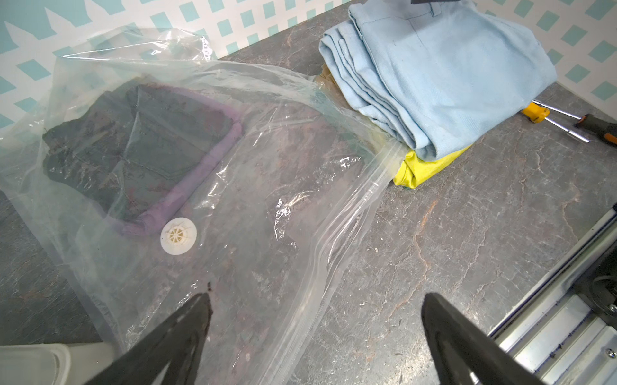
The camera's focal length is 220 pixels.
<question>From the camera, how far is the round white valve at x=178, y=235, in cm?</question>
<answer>Close to 34.8 centimetres.</answer>
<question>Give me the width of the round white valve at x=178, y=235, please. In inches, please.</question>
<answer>Around 2.3 inches across.</answer>
